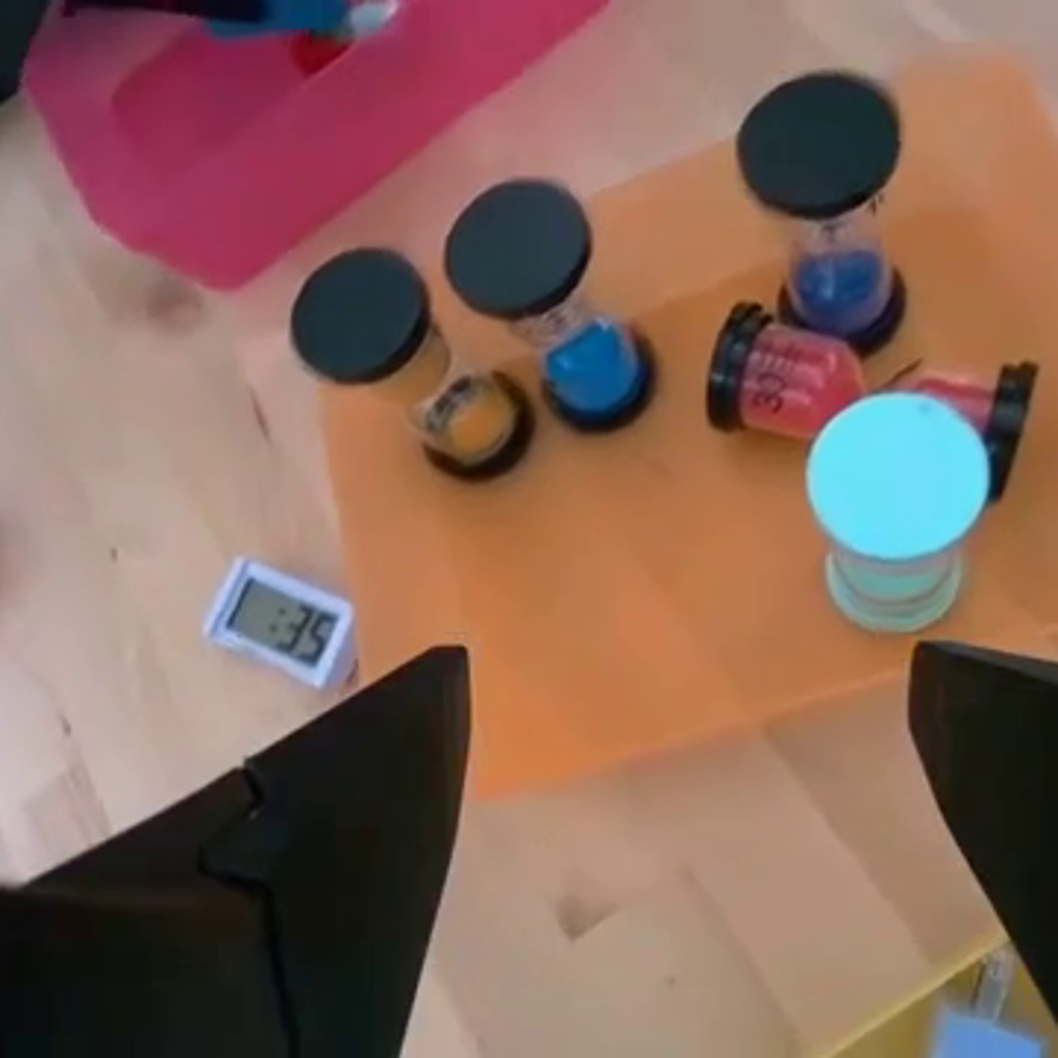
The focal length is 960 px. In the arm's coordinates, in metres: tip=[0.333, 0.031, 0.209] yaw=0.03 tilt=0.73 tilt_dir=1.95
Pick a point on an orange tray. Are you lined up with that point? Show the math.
Orange tray: at (612, 568)
Where the gripper would land if lowered straight down: (844, 781)
Offset right in the image ≈ -0.079 m
Offset up in the image ≈ 0.078 m
Image right, in the arm's axes = (cos(yaw), sin(yaw)) = (cos(0.03), sin(0.03)) = (1.000, 0.030)
Image up, in the arm's axes = (-sin(yaw), cos(yaw)) = (-0.030, 1.000)
Move = offset right × image right + offset up × image up = -0.079 × (1.000, 0.030) + 0.078 × (-0.030, 1.000) = (-0.081, 0.076) m
Target = tip + move = (0.333, 0.031) + (-0.081, 0.076) = (0.252, 0.107) m
Distance to move = √((-0.081)² + 0.076²) = 0.111 m
Lined up (within 0.02 m)? 0.111 ≥ 0.02, so no
